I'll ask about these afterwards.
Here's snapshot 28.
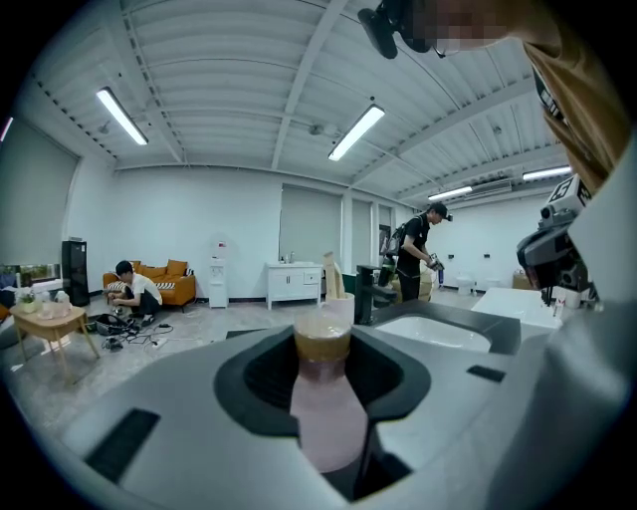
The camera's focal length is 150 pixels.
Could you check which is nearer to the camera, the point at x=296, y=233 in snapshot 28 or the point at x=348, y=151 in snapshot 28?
the point at x=348, y=151 in snapshot 28
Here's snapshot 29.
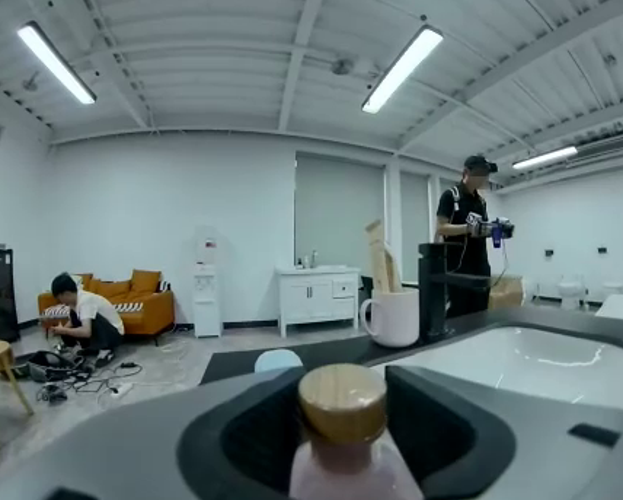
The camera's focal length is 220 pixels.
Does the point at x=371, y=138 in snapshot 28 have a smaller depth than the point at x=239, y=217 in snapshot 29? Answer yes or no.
yes
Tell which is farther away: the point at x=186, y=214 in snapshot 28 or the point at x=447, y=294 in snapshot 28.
the point at x=447, y=294 in snapshot 28
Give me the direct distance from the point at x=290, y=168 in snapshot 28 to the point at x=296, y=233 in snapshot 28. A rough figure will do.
133cm
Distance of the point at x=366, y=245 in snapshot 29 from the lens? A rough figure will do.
329cm
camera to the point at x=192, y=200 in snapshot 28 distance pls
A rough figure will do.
222cm
